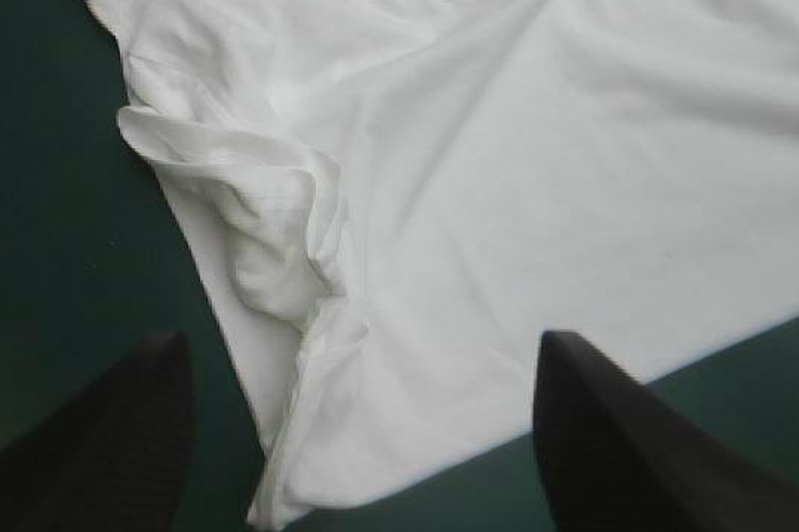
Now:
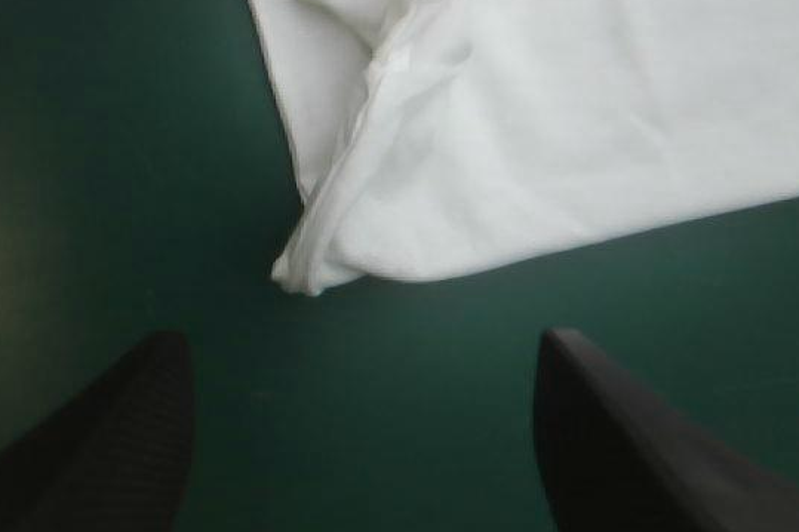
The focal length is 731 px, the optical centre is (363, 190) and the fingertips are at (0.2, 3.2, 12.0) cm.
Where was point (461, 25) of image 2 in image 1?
[358, 314]
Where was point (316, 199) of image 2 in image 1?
[271, 455]
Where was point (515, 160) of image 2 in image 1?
[414, 400]
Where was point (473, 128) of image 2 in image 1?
[381, 381]
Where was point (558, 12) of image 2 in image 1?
[428, 287]
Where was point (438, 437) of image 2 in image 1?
out of view
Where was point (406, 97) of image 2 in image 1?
[326, 371]
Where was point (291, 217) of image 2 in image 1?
[258, 470]
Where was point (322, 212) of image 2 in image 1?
[274, 467]
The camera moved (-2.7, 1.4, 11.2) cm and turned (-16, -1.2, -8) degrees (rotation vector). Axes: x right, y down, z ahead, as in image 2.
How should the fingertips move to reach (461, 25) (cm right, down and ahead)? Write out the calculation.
Match in image 1: (358, 314)
Lens distortion: small
With the camera's turn undone = (358, 314) rotated by (16, 1.2, 8) degrees = (371, 108)
Disparity in x = 371 - 461 = -90 px
Pixels from centre = 371 - 363 = 8 px
Depth = (focal length * move right - pixels from centre * move ahead) / disparity = (731 * (-2.7) - 8 * 11.2) / (-90) = (-1973.7 - 89.6) / (-90) = -2063.3 / (-90) = 22.9 cm
Right of the camera = (x - centre x) * depth / focal length = (461 - 363) * 22.9 / 731 = 3.1 cm
Down from the camera = (y - centre y) * depth / focal length = (25 - 190) * 22.9 / 731 = -5.2 cm
From the fingertips = (right, down, depth) - fingertips = (3.1, -5.2, 22.9) - (0.2, 3.2, 12.0) = (2.9, -8.4, 10.9) cm
Would closing now pinch that exact spot? no
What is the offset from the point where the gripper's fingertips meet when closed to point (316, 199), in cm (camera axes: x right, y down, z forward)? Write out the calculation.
Match in image 1: (271, 455)
Lens distortion: small
With the camera's turn undone = (271, 455) rotated by (16, 1.2, 8) degrees = (271, 227)
Disparity in x = 271 - 316 = -45 px
Pixels from centre = 271 - 363 = -92 px
Depth = (focal length * move right - pixels from centre * move ahead) / disparity = (731 * (-2.7) - (-92) * 11.2) / (-45) = (-1973.7 - (-1030.4)) / (-45) = -943.3 / (-45) = 21.0 cm
Right of the camera = (x - centre x) * depth / focal length = (316 - 363) * 21.0 / 731 = -1.4 cm
Down from the camera = (y - centre y) * depth / focal length = (199 - 190) * 21.0 / 731 = 0.3 cm
From the fingertips = (right, down, depth) - fingertips = (-1.4, 0.3, 21.0) - (0.2, 3.2, 12.0) = (-1.6, -2.9, 9.0) cm
Would closing now pinch that exact spot? no
